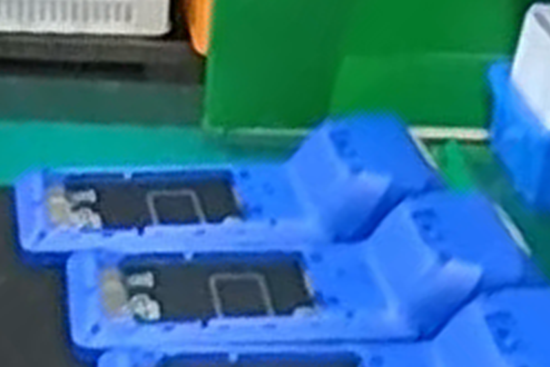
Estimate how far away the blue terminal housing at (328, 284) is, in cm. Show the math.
Opposite edges: (68, 333), (531, 253)
True span ≈ 22.5 cm
Span in the image = sqrt((531 - 68)^2 + (333 - 253)^2) = 470 px
Focal length ≈ 1380 px
Distance from the camera = focal length * true span / span in the image = 1380 * 22.5 / 470 = 66.1 cm
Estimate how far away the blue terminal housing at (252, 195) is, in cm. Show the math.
Opposite edges: (18, 240), (436, 169)
True span ≈ 22.4 cm
Span in the image = sqrt((436 - 18)^2 + (240 - 169)^2) = 424 px
Distance from the camera = focal length * true span / span in the image = 1380 * 22.4 / 424 = 72.9 cm
